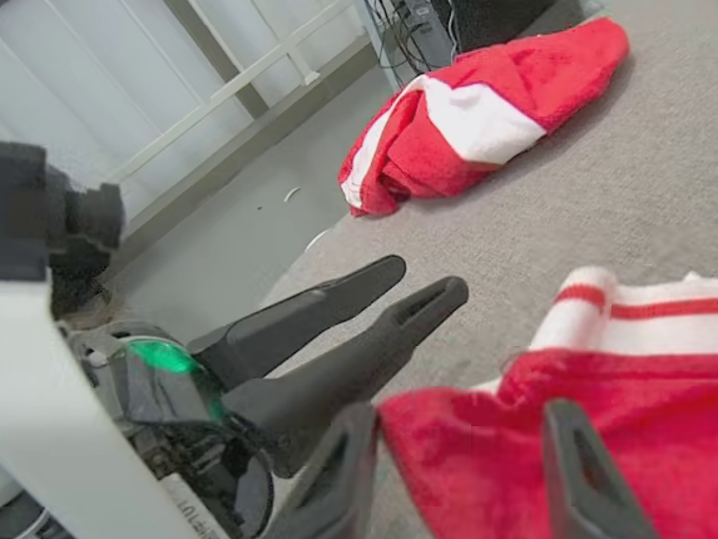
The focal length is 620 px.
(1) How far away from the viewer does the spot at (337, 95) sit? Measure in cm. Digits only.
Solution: 238.7
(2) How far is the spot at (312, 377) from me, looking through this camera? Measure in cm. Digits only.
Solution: 17.0
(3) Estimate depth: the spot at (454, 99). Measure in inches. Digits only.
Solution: 14.3
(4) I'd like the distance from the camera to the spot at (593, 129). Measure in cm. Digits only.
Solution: 33.7
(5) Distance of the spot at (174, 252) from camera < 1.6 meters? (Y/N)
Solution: N
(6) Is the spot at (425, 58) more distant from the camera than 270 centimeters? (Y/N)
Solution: N
